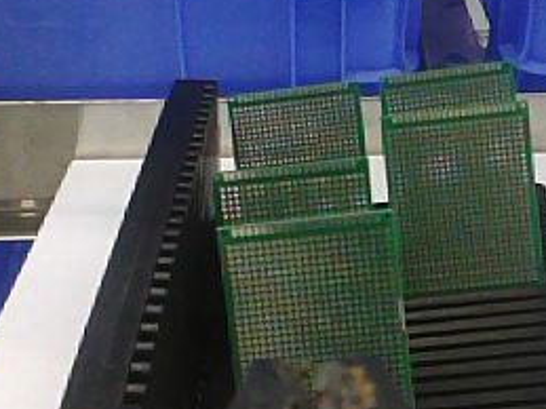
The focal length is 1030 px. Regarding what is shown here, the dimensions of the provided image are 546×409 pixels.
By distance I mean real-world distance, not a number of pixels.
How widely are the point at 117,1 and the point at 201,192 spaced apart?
0.714ft

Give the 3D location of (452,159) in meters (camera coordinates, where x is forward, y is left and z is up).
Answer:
(0.414, -0.072, 0.018)

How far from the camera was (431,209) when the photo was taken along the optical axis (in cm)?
41.6

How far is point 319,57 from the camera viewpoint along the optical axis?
0.600 metres

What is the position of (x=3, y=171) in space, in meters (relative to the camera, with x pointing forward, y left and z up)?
(0.628, 0.162, 0.020)

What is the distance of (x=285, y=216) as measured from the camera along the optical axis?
0.386m

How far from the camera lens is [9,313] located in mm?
473

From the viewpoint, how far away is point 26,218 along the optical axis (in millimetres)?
650

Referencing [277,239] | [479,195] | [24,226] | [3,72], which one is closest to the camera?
[277,239]

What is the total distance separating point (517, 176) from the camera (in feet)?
1.355

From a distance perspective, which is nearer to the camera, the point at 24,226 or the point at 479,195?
the point at 479,195

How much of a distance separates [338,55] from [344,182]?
0.230 metres

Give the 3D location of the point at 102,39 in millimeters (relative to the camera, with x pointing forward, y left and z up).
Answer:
(593, 97, 94)

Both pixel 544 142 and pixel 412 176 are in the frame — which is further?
pixel 544 142

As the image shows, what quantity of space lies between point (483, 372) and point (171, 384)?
12.2cm

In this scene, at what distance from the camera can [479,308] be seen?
0.405 meters

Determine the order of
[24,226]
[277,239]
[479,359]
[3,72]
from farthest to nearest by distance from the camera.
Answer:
[24,226], [3,72], [479,359], [277,239]

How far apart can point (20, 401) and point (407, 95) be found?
0.207 m

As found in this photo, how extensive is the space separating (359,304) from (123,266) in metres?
0.080

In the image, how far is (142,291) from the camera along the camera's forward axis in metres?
0.308

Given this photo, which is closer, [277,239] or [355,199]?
[277,239]

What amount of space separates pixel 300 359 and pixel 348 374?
234mm

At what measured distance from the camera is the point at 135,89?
61.3 cm
